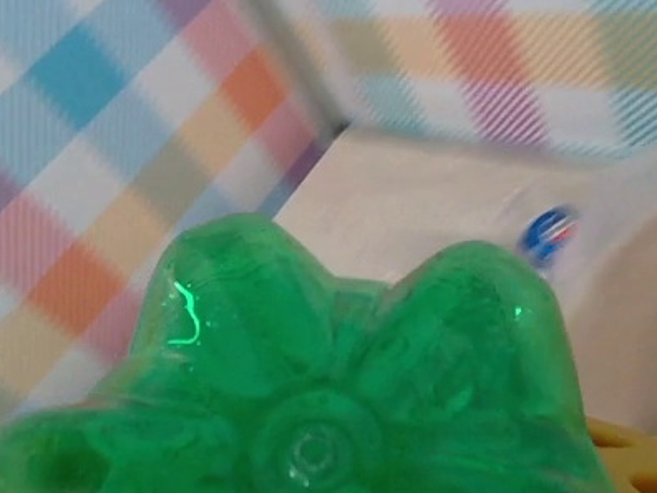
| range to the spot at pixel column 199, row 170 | 84.9 centimetres |
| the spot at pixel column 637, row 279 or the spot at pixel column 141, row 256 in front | the spot at pixel column 637, row 279 |
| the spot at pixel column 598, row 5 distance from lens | 56.5 centimetres |
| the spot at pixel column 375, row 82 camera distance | 85.4 centimetres |
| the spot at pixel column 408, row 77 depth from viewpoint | 80.3 centimetres |
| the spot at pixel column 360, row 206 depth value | 81.2 centimetres |
